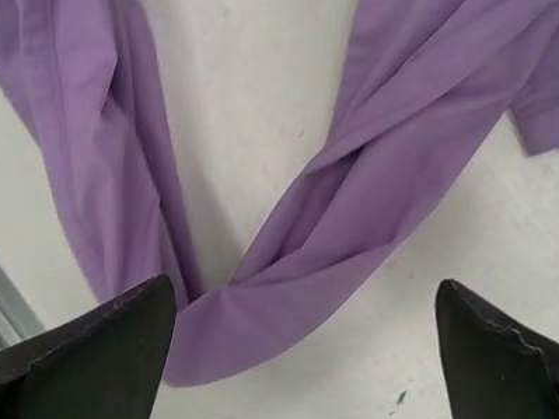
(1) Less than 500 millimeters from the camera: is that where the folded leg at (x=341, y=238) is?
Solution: yes
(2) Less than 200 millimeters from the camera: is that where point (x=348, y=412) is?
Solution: no
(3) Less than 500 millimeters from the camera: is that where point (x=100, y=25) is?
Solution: yes
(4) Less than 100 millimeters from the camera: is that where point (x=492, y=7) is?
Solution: no
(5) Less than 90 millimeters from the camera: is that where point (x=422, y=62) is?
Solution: no
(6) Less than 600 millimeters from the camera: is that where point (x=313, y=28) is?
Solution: yes
